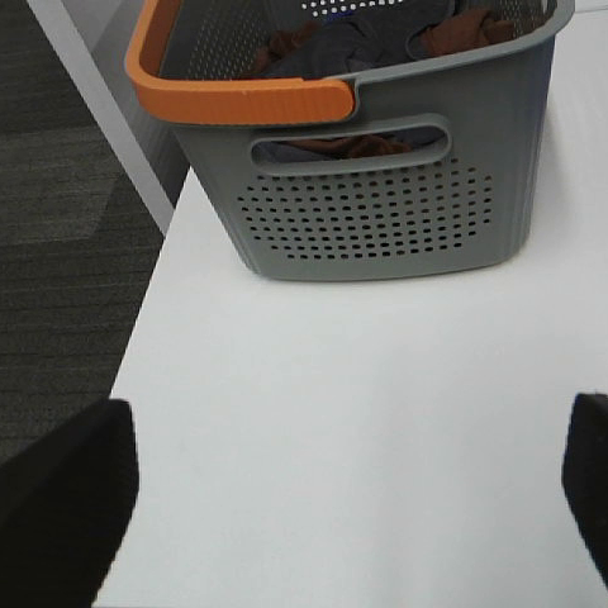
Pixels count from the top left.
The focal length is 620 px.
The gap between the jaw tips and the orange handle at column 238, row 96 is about 253 mm.
